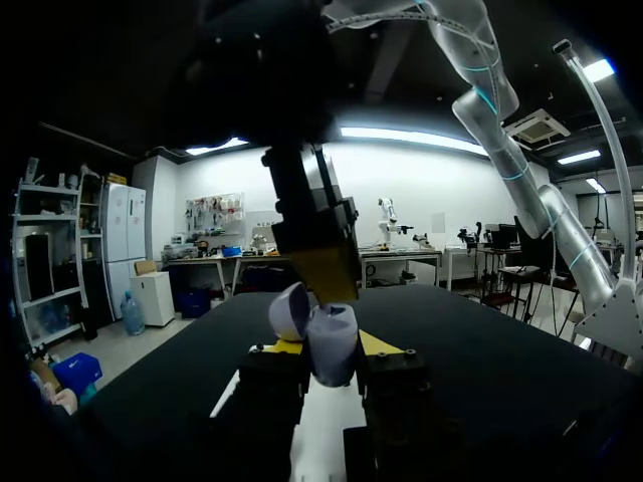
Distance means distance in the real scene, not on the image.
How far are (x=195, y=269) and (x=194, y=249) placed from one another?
39.6 cm

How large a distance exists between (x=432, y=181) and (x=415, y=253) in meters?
1.650

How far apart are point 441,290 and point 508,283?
302.9cm

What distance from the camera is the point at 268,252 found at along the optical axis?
2721 mm

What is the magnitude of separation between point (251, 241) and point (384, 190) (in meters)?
2.167

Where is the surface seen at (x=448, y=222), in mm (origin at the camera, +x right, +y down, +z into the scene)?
(1855, -502, 3142)

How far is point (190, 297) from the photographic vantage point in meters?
2.185

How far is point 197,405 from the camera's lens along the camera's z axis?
150 mm

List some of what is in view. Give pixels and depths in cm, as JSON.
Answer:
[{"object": "pale lavender earbud case", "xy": [334, 343], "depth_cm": 8.8}]

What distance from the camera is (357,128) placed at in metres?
2.548

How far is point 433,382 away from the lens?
0.203m

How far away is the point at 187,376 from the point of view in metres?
0.198

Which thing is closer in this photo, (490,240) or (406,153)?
(490,240)

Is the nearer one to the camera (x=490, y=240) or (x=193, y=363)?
(x=193, y=363)

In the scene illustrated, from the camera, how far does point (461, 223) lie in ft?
10.354

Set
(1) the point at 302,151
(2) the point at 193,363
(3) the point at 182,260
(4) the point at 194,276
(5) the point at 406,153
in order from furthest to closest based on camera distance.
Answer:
(5) the point at 406,153 → (4) the point at 194,276 → (3) the point at 182,260 → (2) the point at 193,363 → (1) the point at 302,151

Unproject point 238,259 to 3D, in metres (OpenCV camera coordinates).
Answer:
(-1.267, 0.089, 2.541)

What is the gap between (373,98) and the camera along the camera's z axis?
95.97 inches
